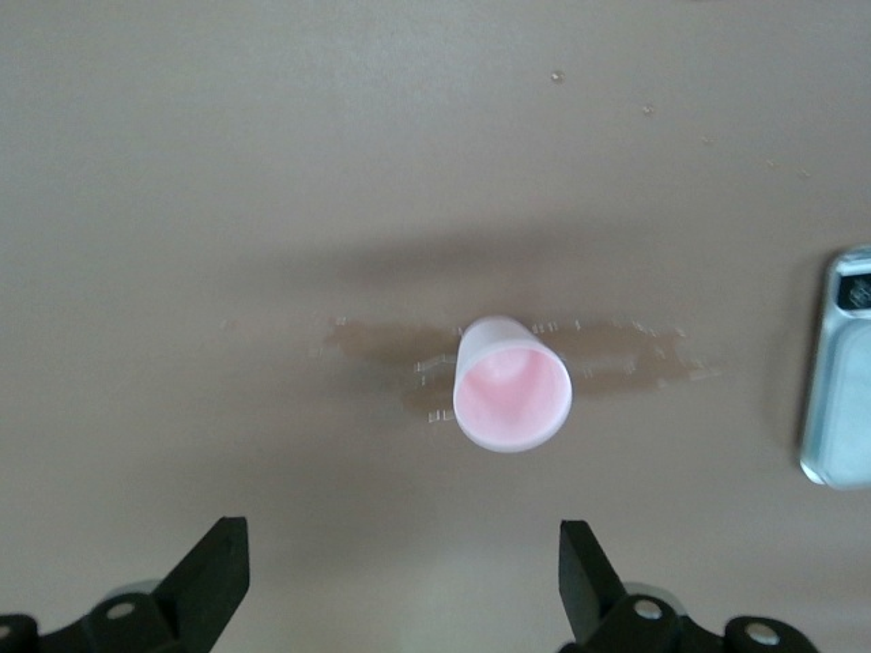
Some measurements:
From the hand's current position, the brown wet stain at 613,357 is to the right.
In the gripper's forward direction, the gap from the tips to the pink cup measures 24.2 cm.
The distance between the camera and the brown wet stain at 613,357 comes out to 42.5 cm.
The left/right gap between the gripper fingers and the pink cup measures 7.3 cm to the right.
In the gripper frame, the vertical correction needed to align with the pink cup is 0.9 cm up.
